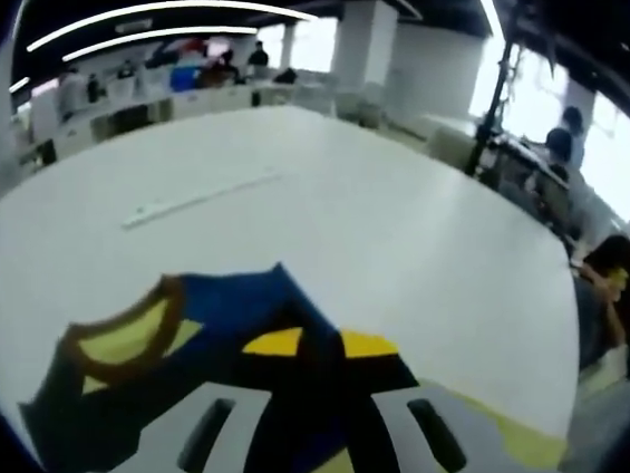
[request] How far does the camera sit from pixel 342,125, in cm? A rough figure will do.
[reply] ~76 cm.
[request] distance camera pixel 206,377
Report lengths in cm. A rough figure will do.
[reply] ~13 cm.
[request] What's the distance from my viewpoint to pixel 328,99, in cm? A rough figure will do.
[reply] ~217 cm.
